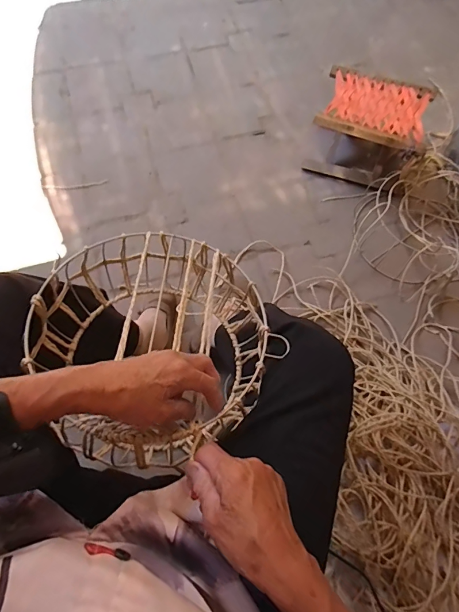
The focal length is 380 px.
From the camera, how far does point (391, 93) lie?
1017mm

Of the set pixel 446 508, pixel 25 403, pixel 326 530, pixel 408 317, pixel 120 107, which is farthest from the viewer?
pixel 120 107

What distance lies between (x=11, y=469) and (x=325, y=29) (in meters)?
1.699

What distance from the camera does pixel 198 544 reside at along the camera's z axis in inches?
13.52

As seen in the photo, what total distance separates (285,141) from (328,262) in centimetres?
43.8

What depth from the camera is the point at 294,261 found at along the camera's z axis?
3.373 ft

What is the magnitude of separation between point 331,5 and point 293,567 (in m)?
1.840

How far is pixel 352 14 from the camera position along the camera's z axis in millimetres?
1463

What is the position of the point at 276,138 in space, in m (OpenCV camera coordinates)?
(0.149, -0.527, 1.193)

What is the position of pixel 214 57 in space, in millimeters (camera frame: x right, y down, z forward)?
(-53, -864, 1323)

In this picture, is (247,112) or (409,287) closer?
(409,287)

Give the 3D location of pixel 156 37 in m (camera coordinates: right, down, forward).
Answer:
(-0.259, -0.957, 1.355)

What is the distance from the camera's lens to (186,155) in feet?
3.795

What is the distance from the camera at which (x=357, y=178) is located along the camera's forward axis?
111.6 centimetres

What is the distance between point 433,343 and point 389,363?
0.488 ft

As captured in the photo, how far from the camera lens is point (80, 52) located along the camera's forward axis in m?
1.300

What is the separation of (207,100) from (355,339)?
90.5 centimetres

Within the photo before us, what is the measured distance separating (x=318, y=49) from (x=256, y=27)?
0.271 m

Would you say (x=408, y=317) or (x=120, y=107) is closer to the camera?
(x=408, y=317)

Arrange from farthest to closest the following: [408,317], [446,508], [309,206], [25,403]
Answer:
1. [309,206]
2. [408,317]
3. [446,508]
4. [25,403]

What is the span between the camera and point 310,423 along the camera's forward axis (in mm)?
412

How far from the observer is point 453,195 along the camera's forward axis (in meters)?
1.111

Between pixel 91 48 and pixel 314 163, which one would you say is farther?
pixel 91 48
